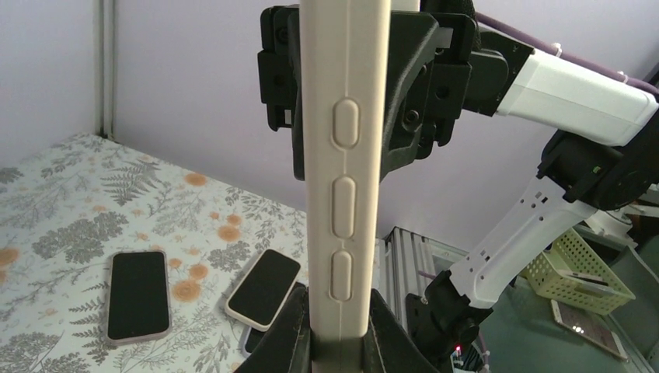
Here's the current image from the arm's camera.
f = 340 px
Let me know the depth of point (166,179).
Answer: 694 millimeters
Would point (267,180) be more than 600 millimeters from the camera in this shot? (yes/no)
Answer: Yes
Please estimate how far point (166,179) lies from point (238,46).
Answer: 310 millimeters
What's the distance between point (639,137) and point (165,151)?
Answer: 842 millimeters
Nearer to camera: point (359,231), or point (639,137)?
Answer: Point (359,231)
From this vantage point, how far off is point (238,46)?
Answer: 668 millimeters
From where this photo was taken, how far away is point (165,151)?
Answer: 797 millimeters
